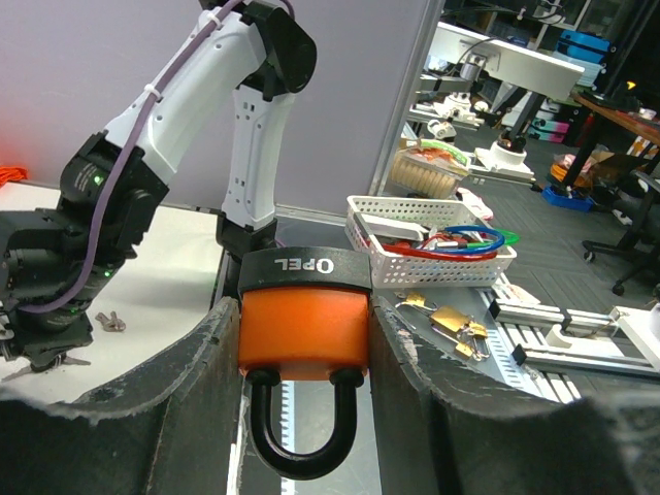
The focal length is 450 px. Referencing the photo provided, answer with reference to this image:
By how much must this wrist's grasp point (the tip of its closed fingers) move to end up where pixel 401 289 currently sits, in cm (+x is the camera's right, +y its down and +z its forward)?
(14.0, 5.9, 68.5)

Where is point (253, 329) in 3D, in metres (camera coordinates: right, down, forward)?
(-0.024, 0.026, 0.139)

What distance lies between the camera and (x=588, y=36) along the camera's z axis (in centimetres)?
405.4

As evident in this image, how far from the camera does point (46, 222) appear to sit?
0.36 meters

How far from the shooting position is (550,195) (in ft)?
12.61

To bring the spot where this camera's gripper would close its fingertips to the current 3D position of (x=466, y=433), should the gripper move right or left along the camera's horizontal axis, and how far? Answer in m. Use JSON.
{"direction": "right", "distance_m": 0.025}

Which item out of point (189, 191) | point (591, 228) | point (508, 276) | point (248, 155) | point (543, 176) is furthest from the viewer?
point (543, 176)

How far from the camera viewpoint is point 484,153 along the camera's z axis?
1451 millimetres

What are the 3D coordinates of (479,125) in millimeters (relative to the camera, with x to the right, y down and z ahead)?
(487, -402, 1481)

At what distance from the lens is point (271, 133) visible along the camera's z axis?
0.56 m

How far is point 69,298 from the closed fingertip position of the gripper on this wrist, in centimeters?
33.8

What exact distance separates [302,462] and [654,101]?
16.716 feet

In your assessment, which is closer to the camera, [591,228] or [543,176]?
[591,228]

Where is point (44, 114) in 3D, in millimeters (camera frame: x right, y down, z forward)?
(-566, -263, 852)

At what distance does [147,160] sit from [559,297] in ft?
8.67

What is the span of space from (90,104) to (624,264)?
11.274ft

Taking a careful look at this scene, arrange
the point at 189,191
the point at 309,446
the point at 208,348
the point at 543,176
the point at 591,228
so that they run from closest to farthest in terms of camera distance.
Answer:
the point at 208,348 → the point at 309,446 → the point at 189,191 → the point at 591,228 → the point at 543,176

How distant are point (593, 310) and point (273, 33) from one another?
2638 mm

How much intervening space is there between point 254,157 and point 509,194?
3591 millimetres

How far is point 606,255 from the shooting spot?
125.67 inches

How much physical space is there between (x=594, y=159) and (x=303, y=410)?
418.1 cm

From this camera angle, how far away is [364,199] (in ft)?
3.08

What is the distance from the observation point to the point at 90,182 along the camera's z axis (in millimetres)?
381

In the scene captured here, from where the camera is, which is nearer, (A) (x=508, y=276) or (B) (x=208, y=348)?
(B) (x=208, y=348)

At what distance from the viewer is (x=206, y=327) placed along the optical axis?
0.372 feet

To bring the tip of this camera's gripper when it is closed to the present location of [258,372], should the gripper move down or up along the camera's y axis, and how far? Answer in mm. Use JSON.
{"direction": "down", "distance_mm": 19}

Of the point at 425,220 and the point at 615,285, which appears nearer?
the point at 425,220
